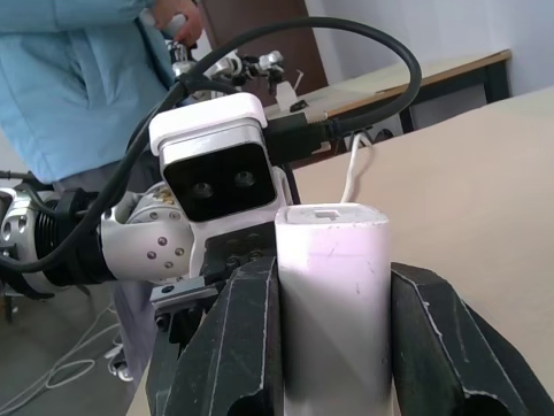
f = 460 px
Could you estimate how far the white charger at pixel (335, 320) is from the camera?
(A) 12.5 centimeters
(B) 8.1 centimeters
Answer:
(B)
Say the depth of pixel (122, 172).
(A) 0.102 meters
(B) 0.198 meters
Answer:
(B)
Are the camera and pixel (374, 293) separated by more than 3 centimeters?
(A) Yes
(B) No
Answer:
(A)
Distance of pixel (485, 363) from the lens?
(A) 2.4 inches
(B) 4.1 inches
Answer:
(A)
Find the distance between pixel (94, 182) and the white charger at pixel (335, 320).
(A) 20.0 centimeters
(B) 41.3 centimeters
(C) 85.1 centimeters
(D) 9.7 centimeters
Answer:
(C)
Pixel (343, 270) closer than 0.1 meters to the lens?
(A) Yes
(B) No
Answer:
(A)
